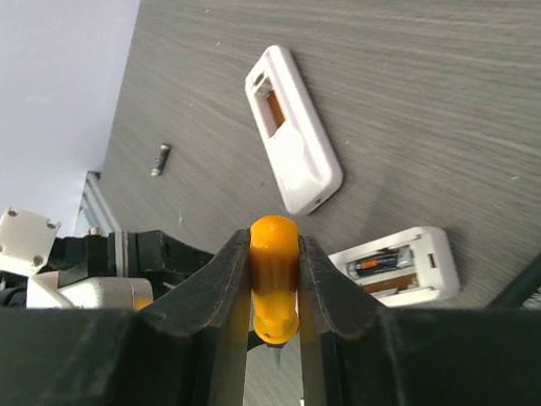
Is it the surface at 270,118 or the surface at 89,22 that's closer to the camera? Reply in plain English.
The surface at 270,118 is closer to the camera.
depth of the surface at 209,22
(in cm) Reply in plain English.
It's roughly 43.0 centimeters from the lens.
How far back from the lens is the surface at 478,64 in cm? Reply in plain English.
Roughly 19.8 centimeters.
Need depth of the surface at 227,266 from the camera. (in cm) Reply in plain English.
Maybe 10.6 centimeters.
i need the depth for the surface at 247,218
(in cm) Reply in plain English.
Estimated at 34.8 centimeters.
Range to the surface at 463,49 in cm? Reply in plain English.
Somewhere near 20.5 centimeters.
